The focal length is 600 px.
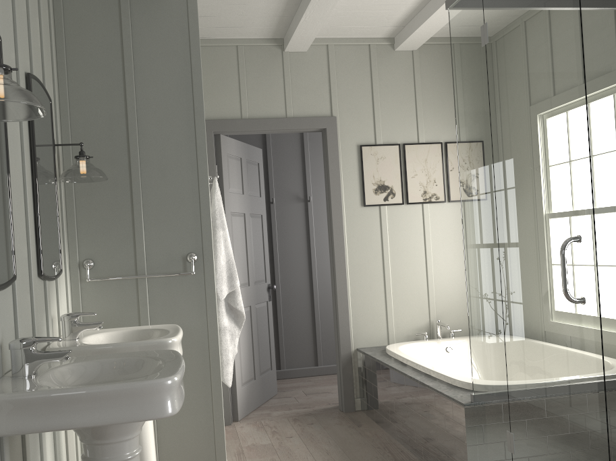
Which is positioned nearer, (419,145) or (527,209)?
(527,209)

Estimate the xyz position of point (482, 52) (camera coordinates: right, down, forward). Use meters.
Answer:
(0.74, -0.75, 2.60)

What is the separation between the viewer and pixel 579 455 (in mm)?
2097

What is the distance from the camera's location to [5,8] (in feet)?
7.04

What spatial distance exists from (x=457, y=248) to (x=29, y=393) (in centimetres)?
366

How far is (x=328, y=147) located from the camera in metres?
4.44

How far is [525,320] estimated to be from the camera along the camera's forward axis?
238cm

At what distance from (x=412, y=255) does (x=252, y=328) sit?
4.47ft

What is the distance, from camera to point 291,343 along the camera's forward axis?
5.67 m

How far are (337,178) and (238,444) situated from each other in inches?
78.7

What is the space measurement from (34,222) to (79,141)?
87 centimetres

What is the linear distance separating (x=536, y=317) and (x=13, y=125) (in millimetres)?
2079

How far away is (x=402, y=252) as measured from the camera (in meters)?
4.56

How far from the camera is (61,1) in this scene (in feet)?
10.2

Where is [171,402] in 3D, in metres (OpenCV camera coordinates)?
(-0.38, 0.48, 1.63)

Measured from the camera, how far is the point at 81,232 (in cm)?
309

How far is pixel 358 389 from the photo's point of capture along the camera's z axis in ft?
14.6

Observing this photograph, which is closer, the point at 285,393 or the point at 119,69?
the point at 119,69

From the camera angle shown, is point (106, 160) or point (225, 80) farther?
point (225, 80)

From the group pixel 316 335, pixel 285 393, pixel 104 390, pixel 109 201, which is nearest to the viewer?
pixel 104 390

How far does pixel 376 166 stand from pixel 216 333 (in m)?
1.96

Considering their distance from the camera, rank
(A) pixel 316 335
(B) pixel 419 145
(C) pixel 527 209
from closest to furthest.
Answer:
(C) pixel 527 209 < (B) pixel 419 145 < (A) pixel 316 335

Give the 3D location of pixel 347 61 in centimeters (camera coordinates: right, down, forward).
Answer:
(29, -126, 453)
